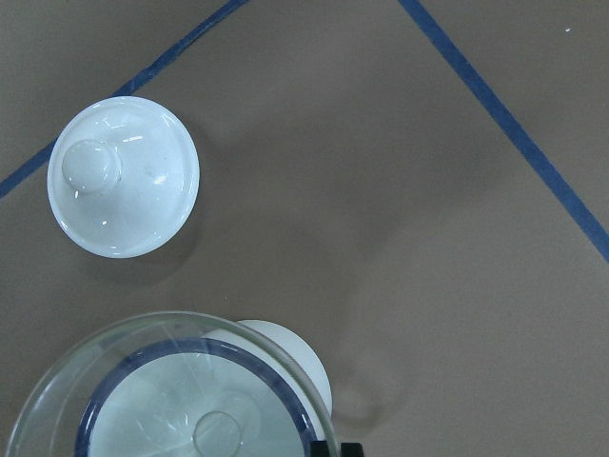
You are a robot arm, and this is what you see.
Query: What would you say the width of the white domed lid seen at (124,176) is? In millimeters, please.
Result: 100 millimeters
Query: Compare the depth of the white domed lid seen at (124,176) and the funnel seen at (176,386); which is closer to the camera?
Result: the funnel
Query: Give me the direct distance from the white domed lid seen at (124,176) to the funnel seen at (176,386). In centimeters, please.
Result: 13.9 centimeters
